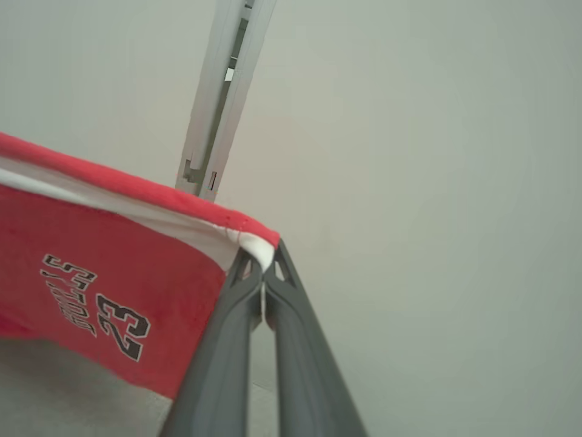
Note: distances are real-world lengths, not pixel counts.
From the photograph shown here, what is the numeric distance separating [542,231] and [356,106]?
0.349 meters

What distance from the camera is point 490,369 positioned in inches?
22.98

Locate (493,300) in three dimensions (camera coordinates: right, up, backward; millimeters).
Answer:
(339, -139, -543)

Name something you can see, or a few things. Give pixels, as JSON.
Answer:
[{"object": "garment", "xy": [47, 255]}]

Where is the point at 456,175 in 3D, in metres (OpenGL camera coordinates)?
(0.250, 0.066, -0.487)

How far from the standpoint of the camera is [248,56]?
0.458 metres

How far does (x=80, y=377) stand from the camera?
245 millimetres

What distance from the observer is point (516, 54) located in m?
0.432

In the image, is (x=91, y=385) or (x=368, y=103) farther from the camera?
(x=368, y=103)

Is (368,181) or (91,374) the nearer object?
(91,374)

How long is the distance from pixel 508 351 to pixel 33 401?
69.7 centimetres

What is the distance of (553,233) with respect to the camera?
1.651 ft

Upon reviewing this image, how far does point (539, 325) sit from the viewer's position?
0.551 m

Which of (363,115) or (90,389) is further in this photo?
(363,115)

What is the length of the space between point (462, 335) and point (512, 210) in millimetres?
234

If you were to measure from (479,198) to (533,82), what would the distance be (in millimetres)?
171

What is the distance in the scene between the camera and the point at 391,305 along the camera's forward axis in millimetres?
560

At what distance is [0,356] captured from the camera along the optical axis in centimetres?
22.5
